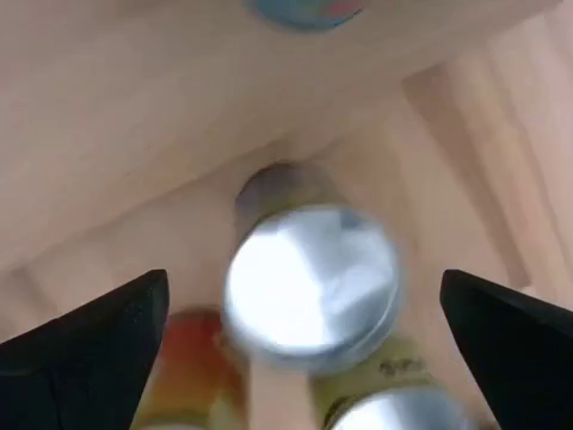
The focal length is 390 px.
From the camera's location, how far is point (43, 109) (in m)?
0.17

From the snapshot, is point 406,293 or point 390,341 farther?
point 406,293

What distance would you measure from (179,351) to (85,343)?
0.16 metres

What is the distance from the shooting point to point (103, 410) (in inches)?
2.81

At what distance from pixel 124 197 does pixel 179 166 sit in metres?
0.03

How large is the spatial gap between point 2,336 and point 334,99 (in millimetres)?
253

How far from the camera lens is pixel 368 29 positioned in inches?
6.83

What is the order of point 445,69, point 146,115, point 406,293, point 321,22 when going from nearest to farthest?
point 321,22
point 146,115
point 445,69
point 406,293

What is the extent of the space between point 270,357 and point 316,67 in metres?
0.13

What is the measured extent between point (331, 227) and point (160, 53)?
10.9 cm

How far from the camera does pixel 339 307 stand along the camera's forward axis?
0.521ft

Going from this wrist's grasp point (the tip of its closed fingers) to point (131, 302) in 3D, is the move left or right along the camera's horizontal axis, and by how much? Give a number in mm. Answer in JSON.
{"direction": "left", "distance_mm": 41}

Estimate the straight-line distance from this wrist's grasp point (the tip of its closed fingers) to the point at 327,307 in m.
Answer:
0.05

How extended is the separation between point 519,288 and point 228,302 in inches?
8.42

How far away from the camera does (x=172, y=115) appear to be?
178 millimetres

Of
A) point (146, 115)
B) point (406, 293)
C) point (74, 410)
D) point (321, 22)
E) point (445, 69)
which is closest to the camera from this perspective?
point (74, 410)

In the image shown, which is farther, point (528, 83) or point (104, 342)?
point (528, 83)

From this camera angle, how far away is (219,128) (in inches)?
7.13

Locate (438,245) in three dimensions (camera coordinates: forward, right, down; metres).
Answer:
(0.253, 0.099, 0.020)

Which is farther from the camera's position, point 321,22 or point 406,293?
point 406,293

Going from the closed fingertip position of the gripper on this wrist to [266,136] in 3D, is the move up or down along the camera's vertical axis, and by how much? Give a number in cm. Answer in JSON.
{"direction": "up", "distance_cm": 5.6}

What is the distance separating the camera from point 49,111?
0.18m

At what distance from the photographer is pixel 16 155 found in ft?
0.59

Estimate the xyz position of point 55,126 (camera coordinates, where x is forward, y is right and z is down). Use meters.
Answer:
(0.178, -0.109, -0.042)

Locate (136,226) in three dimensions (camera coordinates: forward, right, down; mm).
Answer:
(232, -92, 7)

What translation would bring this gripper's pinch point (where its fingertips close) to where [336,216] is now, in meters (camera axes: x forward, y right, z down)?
(0.039, 0.012, -0.018)

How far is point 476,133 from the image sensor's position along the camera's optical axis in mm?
237
